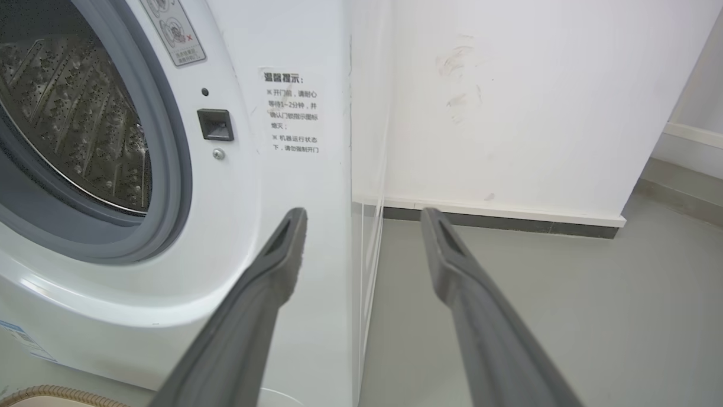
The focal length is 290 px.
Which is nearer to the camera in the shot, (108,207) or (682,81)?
(108,207)

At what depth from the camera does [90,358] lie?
0.439 meters

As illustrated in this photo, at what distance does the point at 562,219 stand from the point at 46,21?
1.186m

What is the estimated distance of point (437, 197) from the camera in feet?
2.866

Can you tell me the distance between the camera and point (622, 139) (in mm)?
700

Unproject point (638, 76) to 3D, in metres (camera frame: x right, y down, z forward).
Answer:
(0.621, -0.285, 0.626)

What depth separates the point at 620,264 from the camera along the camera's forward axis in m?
0.763

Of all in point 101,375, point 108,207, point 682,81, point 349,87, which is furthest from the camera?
point 682,81

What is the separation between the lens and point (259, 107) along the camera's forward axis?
0.567 feet

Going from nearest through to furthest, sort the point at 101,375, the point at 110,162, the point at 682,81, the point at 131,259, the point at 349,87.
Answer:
1. the point at 349,87
2. the point at 131,259
3. the point at 101,375
4. the point at 110,162
5. the point at 682,81

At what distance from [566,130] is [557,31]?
0.232m

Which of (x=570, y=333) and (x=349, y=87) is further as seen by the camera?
(x=570, y=333)

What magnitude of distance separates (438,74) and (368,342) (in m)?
0.629

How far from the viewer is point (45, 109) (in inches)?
18.35

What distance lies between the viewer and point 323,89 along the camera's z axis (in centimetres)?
16.2

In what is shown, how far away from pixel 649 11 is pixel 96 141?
1.137m

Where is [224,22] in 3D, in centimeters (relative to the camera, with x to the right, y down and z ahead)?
(-7.2, -9.6, 15.0)

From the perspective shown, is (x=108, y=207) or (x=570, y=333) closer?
(x=108, y=207)

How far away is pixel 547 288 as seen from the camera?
0.702m

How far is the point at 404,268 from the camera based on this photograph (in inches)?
29.98

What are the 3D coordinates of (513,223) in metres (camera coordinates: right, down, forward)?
(0.450, 0.059, 0.866)

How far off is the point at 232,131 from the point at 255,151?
0.032 m

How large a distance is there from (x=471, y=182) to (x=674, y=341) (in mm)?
548
